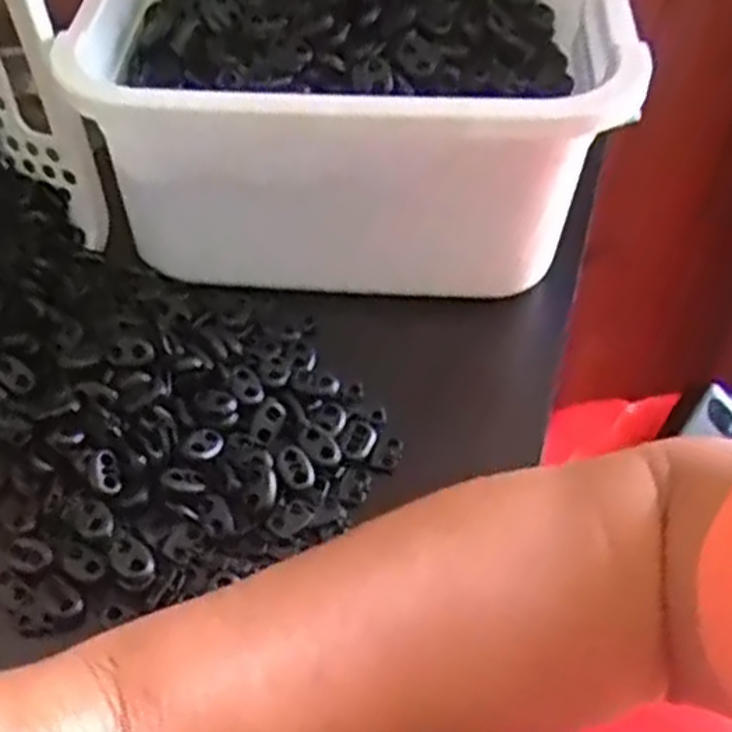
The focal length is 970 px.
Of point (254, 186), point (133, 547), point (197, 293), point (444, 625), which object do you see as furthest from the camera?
point (197, 293)

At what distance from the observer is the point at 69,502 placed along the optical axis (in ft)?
1.271

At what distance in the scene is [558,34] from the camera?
52.7 centimetres

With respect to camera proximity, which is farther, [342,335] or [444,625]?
[342,335]

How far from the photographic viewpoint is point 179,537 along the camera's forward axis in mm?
381

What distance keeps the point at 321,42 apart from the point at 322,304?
0.124 metres

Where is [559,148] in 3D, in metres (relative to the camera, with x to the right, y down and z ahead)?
(0.074, -0.083, 0.387)

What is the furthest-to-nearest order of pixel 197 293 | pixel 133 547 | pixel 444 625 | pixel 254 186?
pixel 197 293
pixel 254 186
pixel 133 547
pixel 444 625

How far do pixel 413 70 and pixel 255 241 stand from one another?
109mm

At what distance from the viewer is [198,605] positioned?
292 millimetres

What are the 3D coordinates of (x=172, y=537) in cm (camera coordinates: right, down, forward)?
(-7.7, 6.9, 38.1)

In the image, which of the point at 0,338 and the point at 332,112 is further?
the point at 0,338

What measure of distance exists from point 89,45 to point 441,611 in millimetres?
299

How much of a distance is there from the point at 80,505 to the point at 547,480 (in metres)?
0.185

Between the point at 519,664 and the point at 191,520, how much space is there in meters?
0.143

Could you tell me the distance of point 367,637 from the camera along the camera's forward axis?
11.53 inches

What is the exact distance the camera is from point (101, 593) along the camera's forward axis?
1.202 feet

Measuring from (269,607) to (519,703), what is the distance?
87mm

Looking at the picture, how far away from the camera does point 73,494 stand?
389 millimetres

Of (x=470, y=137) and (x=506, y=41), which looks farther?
(x=506, y=41)

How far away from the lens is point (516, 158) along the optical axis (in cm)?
38.5

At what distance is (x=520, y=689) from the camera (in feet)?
1.019

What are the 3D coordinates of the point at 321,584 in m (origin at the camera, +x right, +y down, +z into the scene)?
(-0.014, 0.069, 0.302)
